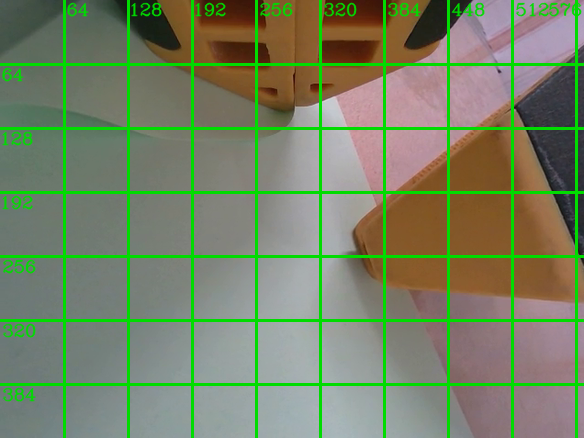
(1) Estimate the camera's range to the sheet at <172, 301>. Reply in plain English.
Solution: From the lens, the sheet at <172, 301> is about 2.1 inches away.
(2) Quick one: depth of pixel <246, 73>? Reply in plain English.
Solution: The estimated depth of pixel <246, 73> from the camera is 2.9 inches.
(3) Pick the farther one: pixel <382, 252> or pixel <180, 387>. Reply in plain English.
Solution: Of pixel <382, 252> and pixel <180, 387>, the one with the larger depth is pixel <382, 252>.
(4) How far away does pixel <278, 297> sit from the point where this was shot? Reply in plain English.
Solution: Pixel <278, 297> is at a depth of 2.7 inches.
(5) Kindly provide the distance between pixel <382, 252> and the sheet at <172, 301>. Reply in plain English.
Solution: The 3D distance between pixel <382, 252> and the sheet at <172, 301> comes to 1.9 inches.
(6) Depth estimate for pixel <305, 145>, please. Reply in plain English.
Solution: Relative to the camera, pixel <305, 145> sits at a depth of 3.6 inches.
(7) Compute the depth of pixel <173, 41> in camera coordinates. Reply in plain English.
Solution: From where the picture was taken, pixel <173, 41> is about 2.4 inches away.
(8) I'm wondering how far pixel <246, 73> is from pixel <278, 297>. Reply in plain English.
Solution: The Euclidean distance from pixel <278, 297> to pixel <246, 73> measures 1.8 inches.
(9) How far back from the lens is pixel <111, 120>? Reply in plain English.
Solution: The distance from the camera to pixel <111, 120> is 2.2 inches.
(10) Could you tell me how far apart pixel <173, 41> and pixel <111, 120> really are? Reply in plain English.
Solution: A straight line from pixel <173, 41> to pixel <111, 120> would be 0.7 inches long.
